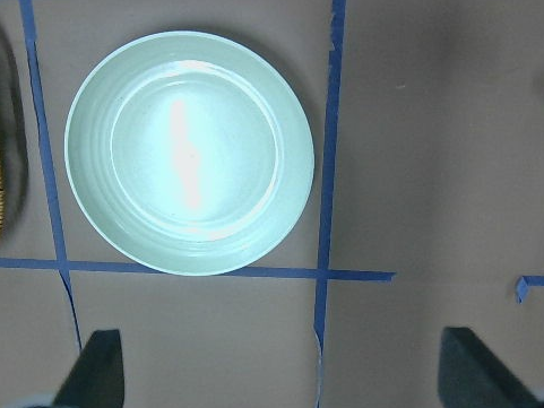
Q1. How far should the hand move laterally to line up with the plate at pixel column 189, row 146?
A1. Left 6.0 cm

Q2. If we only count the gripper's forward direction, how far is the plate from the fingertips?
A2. 27.9 cm

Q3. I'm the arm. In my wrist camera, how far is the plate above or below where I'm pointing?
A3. Up 3.5 cm

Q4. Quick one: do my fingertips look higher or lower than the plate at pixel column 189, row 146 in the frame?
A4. Lower

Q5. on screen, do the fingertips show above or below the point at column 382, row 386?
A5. Above

